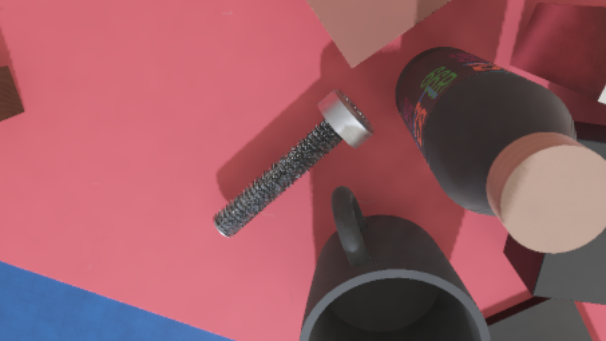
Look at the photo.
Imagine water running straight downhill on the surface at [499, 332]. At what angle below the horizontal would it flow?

0°

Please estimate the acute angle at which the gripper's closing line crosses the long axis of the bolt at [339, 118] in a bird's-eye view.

44°

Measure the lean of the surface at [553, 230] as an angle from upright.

90°

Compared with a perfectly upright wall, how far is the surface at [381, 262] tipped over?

3°

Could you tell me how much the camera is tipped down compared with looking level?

71°

